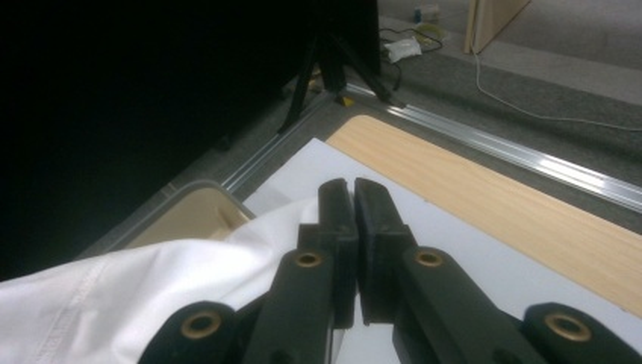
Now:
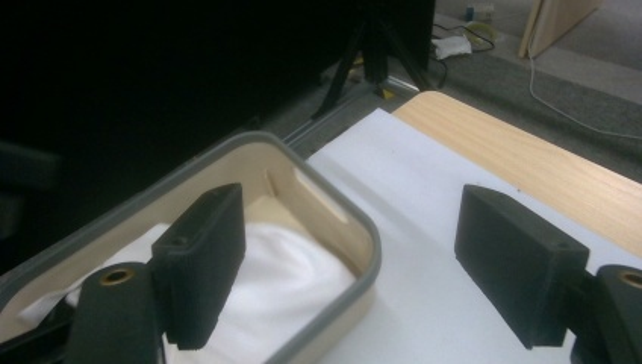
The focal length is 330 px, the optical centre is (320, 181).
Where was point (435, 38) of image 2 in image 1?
[387, 42]
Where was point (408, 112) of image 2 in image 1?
[341, 137]
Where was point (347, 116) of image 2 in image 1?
[311, 126]
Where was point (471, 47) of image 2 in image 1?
[421, 48]
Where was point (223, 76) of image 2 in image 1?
[186, 104]
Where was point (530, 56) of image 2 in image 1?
[474, 52]
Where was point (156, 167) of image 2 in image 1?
[131, 198]
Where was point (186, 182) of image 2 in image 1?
[147, 230]
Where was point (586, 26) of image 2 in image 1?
[522, 19]
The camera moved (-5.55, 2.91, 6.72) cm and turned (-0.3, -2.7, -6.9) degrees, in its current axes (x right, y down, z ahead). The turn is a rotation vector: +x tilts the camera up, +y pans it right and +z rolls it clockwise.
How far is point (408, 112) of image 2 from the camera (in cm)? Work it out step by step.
Same point in image 1: (341, 137)
Lens distortion: small
With the camera's turn undone = (341, 137) rotated by (0.3, 2.7, 6.9) degrees = (362, 139)
Disparity in x = 362 - 408 = -46 px
Pixels from centre = 362 - 320 = 42 px
Depth = (focal length * move right - pixels from centre * move ahead) / disparity = (330 * (-5.55) - 42 * 6.72) / (-46) = (-1831.5 - 282.24) / (-46) = -2113.74 / (-46) = 46.0 cm
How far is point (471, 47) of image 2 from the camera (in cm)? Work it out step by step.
Same point in image 1: (421, 48)
Lens distortion: small
With the camera's turn undone = (421, 48) rotated by (0.3, 2.7, 6.9) degrees = (454, 58)
Disparity in x = 454 - 471 = -17 px
Pixels from centre = 454 - 320 = 134 px
Depth = (focal length * move right - pixels from centre * move ahead) / disparity = (330 * (-5.55) - 134 * 6.72) / (-17) = (-1831.5 - 900.48) / (-17) = -2731.98 / (-17) = 160.7 cm
